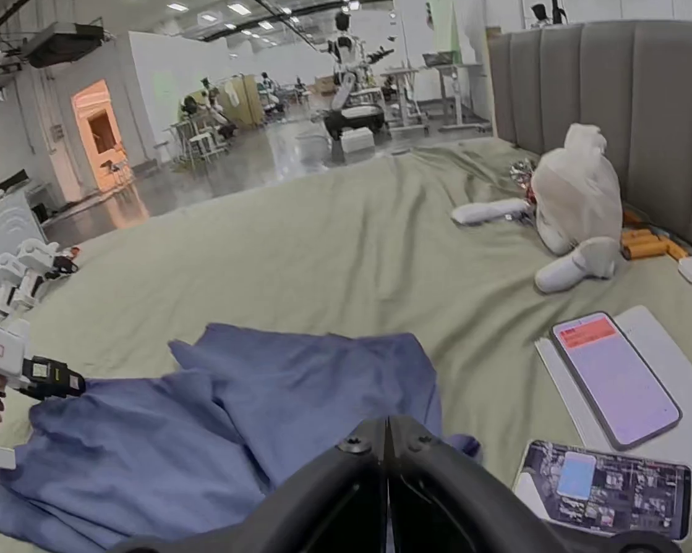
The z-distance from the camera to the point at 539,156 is 78.1 centimeters.
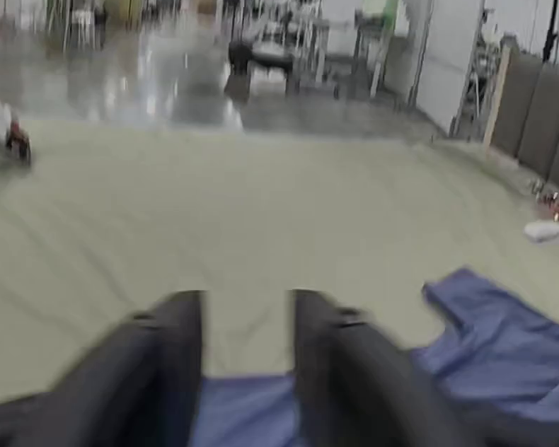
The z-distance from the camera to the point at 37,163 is 79.2 centimeters.
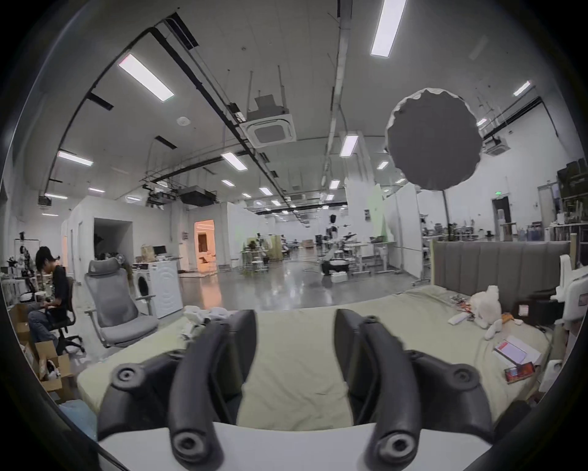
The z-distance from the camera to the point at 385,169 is 680.1 centimeters.
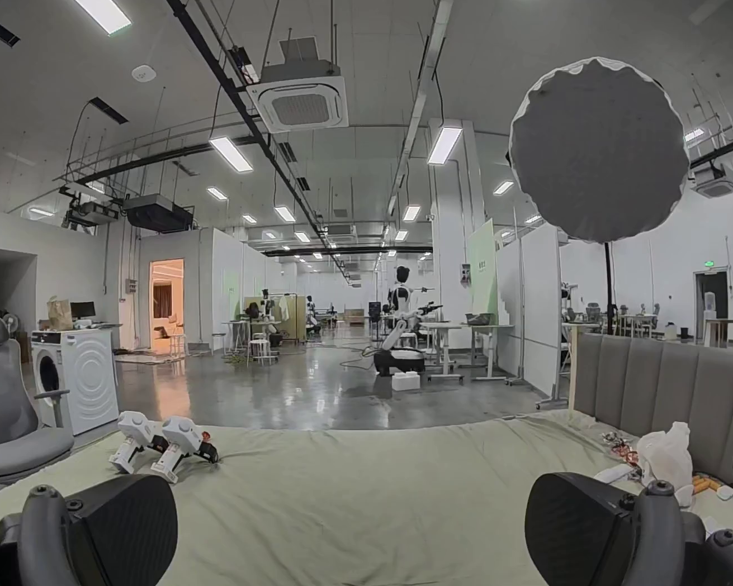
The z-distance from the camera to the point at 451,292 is 604.2 centimeters.
